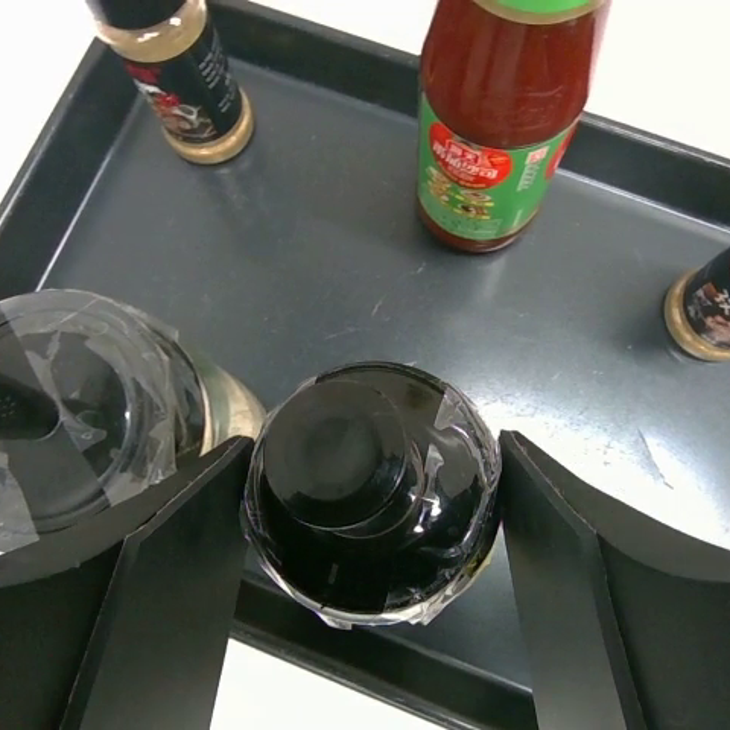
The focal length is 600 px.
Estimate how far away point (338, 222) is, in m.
0.263
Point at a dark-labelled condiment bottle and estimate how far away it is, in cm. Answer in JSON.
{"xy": [371, 516], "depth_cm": 10.3}
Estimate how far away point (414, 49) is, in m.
0.281
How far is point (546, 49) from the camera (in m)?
0.145
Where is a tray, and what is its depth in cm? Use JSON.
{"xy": [291, 259], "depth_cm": 26.0}
